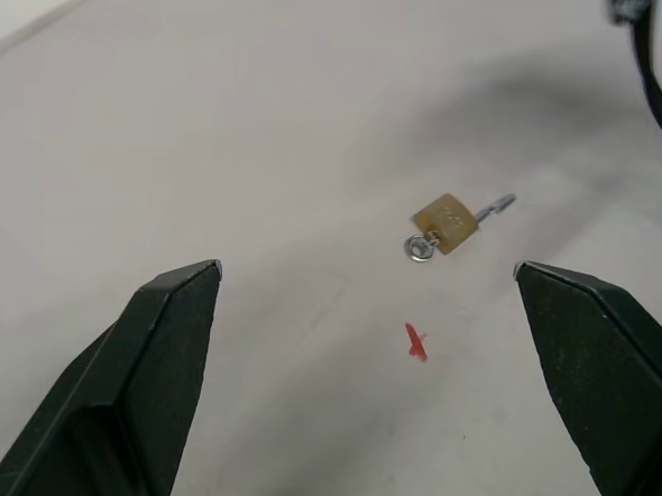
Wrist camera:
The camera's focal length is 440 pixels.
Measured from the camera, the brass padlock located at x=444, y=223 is 0.207 m away.
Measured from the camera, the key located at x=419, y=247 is 0.196 m away.
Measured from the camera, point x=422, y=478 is 0.142 m away.
